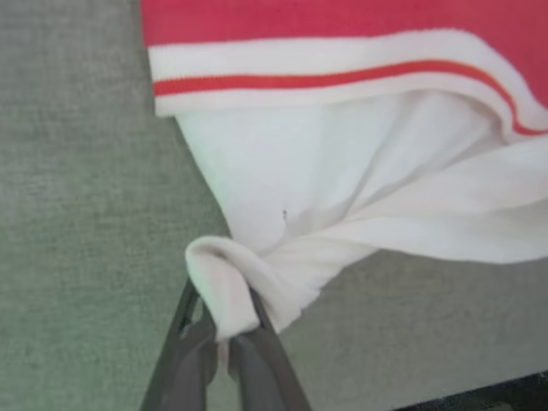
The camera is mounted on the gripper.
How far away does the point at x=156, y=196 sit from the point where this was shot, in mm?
It's 105mm away.
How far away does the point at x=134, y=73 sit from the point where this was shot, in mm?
It's 95mm away.
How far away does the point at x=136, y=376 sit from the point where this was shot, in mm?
It's 114mm away.
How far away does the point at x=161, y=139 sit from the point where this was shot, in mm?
It's 102mm away.
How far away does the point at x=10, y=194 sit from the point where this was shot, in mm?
It's 89mm away.
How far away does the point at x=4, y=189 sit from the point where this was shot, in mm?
It's 88mm away.
